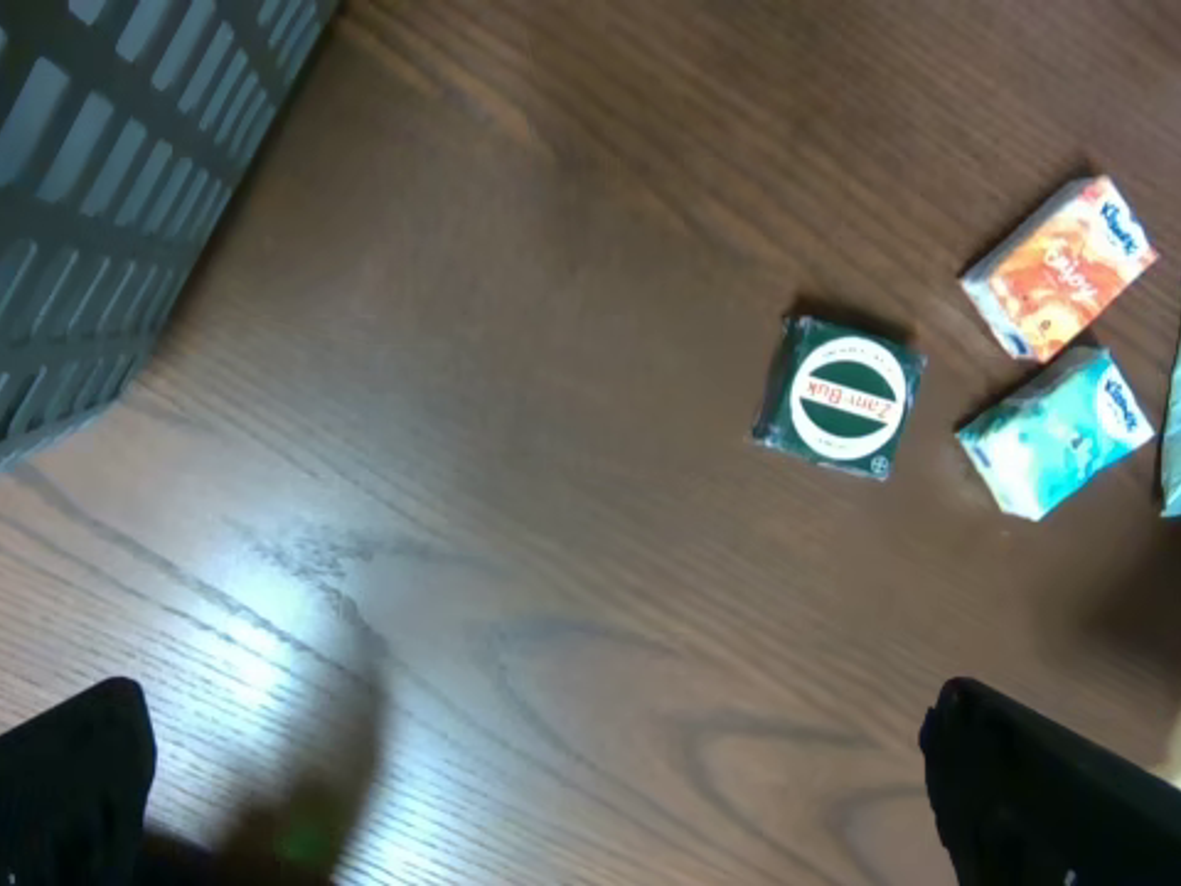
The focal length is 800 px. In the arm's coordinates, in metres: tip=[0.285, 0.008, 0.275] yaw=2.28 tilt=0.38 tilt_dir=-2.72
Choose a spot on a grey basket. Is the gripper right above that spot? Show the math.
Grey basket: at (30, 171)
Going straight down, the gripper lands at: (463, 461)
Gap right in the picture ≈ -0.099 m
Gap up in the picture ≈ 0.085 m
Picture right, in the arm's axes = (cos(yaw), sin(yaw)) = (cos(2.28), sin(2.28)) = (-0.651, 0.759)
Picture up, in the arm's axes = (-sin(yaw), cos(yaw)) = (-0.759, -0.651)
Move = gap right * picture right + gap up * picture up = -0.099 * (-0.651, 0.759) + 0.085 * (-0.759, -0.651) = (0.000, -0.130) m
New position = tip + move = (0.285, 0.008) + (0.000, -0.130) = (0.285, -0.122) m
Distance to move = sqrt(0.000^2 + (-0.130)^2) = 0.130 m
Lined up (within 0.02 m)? 0.130 >= 0.02, so no
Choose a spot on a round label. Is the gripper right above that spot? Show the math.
Round label: at (852, 385)
Going straight down, the gripper lands at: (463, 461)
Gap right in the picture ≈ 0.175 m
Gap up in the picture ≈ 0.037 m
Picture right, in the arm's axes = (cos(yaw), sin(yaw)) = (cos(2.28), sin(2.28)) = (-0.651, 0.759)
Picture up, in the arm's axes = (-sin(yaw), cos(yaw)) = (-0.759, -0.651)
Move = gap right * picture right + gap up * picture up = 0.175 * (-0.651, 0.759) + 0.037 * (-0.759, -0.651) = (-0.142, 0.109) m
New position = tip + move = (0.285, 0.008) + (-0.142, 0.109) = (0.143, 0.117) m
Distance to move = sqrt((-0.142)^2 + 0.109^2) = 0.179 m
Lined up (within 0.02 m)? 0.179 >= 0.02, so no
